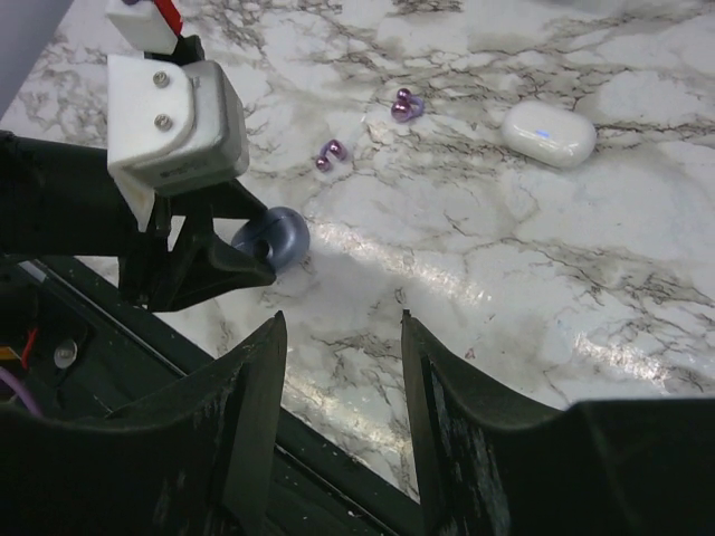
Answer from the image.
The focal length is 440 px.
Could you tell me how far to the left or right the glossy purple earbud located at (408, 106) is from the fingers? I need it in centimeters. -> 4.8 cm to the right.
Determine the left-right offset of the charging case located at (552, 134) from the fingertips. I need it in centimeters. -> 14.4 cm to the right.
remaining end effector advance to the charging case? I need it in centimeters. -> Around 19.1 cm.
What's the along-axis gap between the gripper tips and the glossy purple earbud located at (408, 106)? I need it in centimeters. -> Around 26.1 cm.
